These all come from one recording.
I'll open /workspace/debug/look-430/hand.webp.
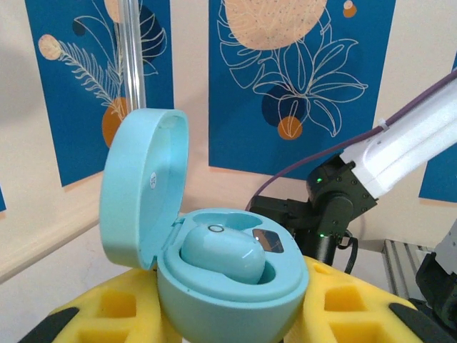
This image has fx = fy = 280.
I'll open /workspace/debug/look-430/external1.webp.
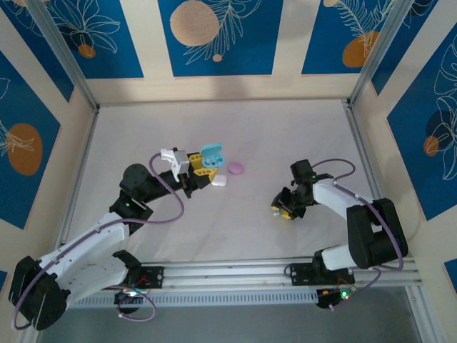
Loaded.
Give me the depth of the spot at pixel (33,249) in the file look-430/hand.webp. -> 24.4 inches
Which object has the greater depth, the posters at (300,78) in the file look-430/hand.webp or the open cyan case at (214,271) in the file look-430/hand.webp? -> The posters
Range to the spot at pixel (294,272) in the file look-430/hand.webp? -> 2.6 inches
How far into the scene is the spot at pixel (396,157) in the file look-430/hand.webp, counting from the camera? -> 12.2 inches
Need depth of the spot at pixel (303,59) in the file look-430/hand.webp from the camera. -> 25.9 inches
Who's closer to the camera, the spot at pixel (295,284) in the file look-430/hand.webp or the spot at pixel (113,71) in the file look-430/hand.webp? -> The spot at pixel (295,284) in the file look-430/hand.webp
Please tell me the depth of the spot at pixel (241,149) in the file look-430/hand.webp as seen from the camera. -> 30.8 inches
